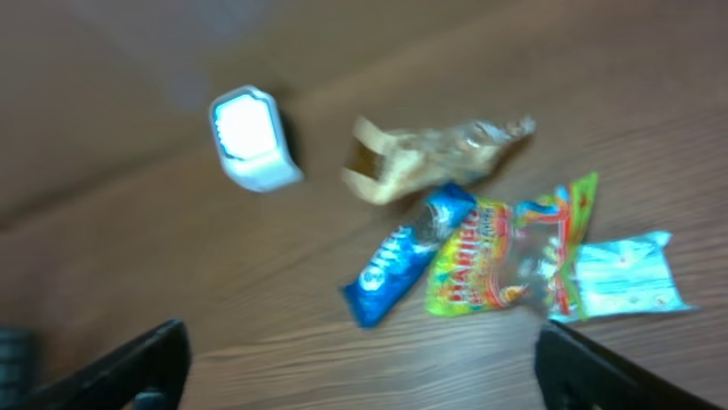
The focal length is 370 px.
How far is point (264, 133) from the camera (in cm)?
51.7
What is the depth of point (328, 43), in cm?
55.7
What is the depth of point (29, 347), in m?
0.641
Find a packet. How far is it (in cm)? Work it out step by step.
Pixel: (405, 252)
Edge pixels: (353, 312), (463, 191)
Span in the image = √((463 - 353)² + (312 - 191)²) = 164 px
Physical span ≈ 18.8 cm
Distance = focal length × physical span / span in the image = 370 × 18.8 / 164 = 42.4 cm
